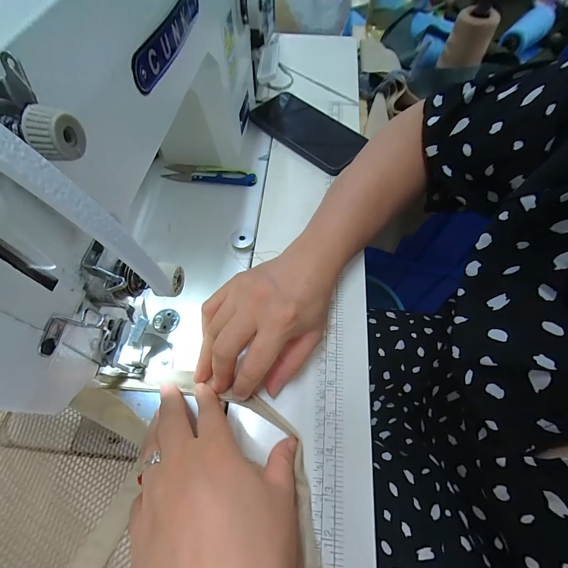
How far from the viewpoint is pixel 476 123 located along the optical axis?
0.844 ft

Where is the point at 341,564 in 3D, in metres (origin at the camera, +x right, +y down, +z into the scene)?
(0.039, 0.193, 0.200)

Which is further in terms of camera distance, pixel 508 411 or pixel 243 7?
pixel 243 7

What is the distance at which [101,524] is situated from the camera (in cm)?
20.7

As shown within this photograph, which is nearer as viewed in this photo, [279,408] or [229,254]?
[279,408]

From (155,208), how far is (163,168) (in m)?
0.068

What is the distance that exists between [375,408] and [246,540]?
0.327 metres

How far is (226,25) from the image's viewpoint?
27.9 cm

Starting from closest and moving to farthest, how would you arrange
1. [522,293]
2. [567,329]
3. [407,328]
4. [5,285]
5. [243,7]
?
[5,285]
[567,329]
[522,293]
[243,7]
[407,328]

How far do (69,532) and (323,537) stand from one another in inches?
7.03

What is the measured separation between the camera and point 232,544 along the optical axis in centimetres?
12.9

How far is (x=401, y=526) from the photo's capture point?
0.287 metres

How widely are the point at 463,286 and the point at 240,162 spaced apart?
0.960 feet

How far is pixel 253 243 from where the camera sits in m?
0.318

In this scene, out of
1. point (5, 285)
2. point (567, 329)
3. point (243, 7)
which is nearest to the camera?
point (5, 285)

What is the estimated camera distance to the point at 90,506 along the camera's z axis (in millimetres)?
213

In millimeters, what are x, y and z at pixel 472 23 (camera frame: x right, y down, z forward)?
(257, -355, 394)

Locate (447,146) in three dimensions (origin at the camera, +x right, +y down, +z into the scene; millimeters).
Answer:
(158, -133, 280)

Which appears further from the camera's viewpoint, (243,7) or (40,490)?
(243,7)

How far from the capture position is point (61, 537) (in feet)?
0.663

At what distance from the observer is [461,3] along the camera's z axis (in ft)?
1.930

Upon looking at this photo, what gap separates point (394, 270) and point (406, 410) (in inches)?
17.26

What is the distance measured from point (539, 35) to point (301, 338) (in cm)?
74.0
